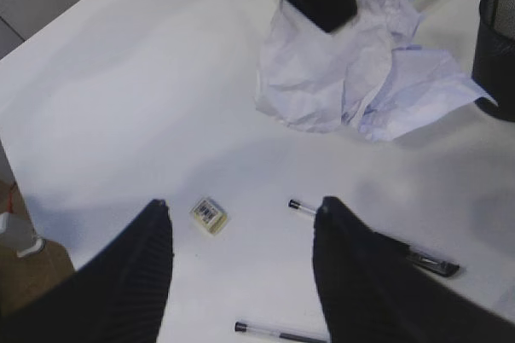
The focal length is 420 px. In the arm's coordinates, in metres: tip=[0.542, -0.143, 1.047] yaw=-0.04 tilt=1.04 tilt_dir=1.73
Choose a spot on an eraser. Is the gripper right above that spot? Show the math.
Eraser: at (209, 214)
Going straight down, the gripper lands at: (341, 329)
Gap right in the picture ≈ -0.119 m
Gap up in the picture ≈ 0.111 m
Picture right, in the arm's axes = (cos(yaw), sin(yaw)) = (cos(-0.04), sin(-0.04)) = (0.999, -0.040)
Picture up, in the arm's axes = (-sin(yaw), cos(yaw)) = (0.040, 0.999)
Move = gap right × picture right + gap up × picture up = -0.119 × (0.999, -0.040) + 0.111 × (0.040, 0.999) = (-0.114, 0.116) m
New position = tip + move = (0.542, -0.143) + (-0.114, 0.116) = (0.428, -0.027) m
Length of the move = √((-0.114)² + 0.116²) = 0.163 m
Lined up (within 0.02 m)? 0.163 ≥ 0.02, so no
